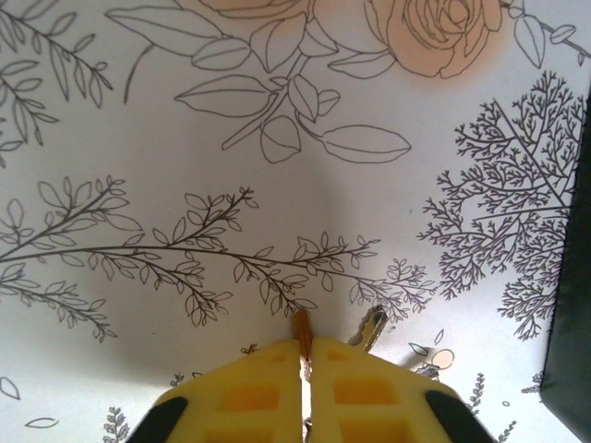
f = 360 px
- Estimate how far from the lens the grey key seen at column 369, row 329 is.
- approx. 9.5 centimetres
- From this vantage point, how far off is the floral counter seen at column 185, row 165?
- approx. 7.3 centimetres
- From the camera, how far is the surface at column 18, row 189?
- approx. 6.9 centimetres
- Is the surface at column 507, row 282 nearer the camera than the surface at column 283, row 156 is? (yes/no)
- no
- Would you say the surface at column 548, row 419 is behind the surface at column 432, row 180, depth-wise, from the camera's view? (yes/no)
- yes
- From the camera, how far is the surface at column 521, row 278?
- approx. 9.9 centimetres
- How far does the surface at column 132, row 307 lie from the point of view of this shot?
- approx. 8.1 centimetres
- Can you measure the grey key seen at column 369, row 329 to the floral counter seen at column 185, row 165?
- approx. 6.2 centimetres
